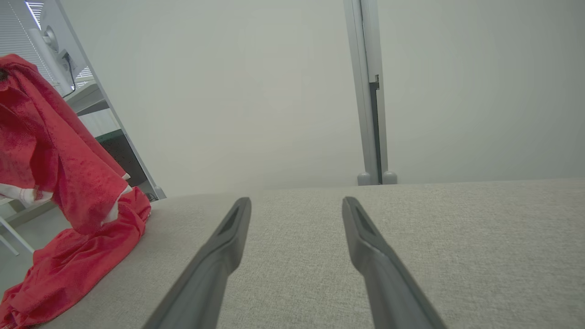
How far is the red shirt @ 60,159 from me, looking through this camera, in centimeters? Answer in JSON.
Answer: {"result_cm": 25.4}
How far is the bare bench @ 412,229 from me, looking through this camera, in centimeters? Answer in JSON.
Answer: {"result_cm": 23.7}
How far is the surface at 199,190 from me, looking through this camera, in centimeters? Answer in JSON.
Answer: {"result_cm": 96.9}
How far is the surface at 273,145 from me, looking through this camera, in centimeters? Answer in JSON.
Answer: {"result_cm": 73.4}
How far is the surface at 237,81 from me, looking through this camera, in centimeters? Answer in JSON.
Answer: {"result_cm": 66.8}
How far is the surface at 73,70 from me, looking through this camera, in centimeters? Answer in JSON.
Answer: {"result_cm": 117.2}
